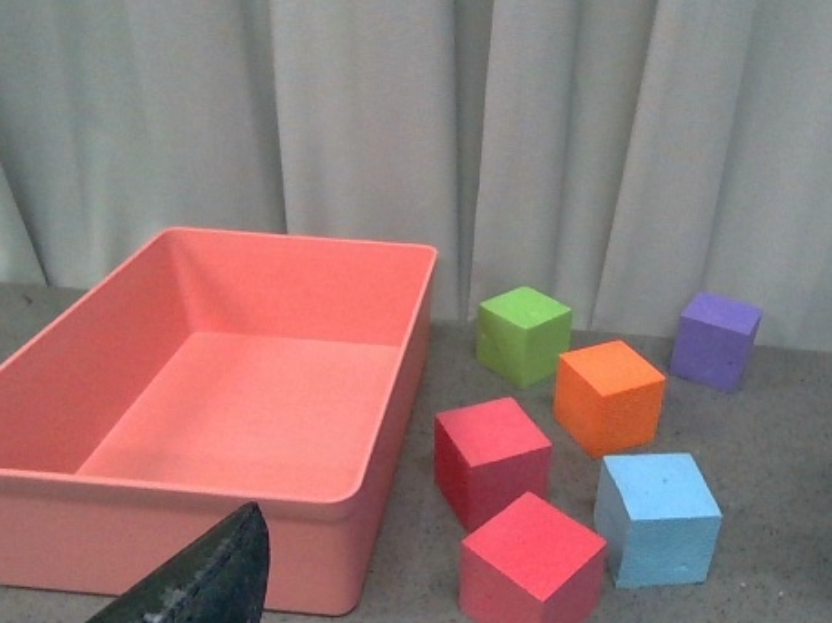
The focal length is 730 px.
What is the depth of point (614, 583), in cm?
45.8
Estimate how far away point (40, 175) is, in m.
0.720
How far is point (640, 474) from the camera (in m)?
0.460
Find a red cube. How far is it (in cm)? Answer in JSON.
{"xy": [533, 562], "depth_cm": 39.4}
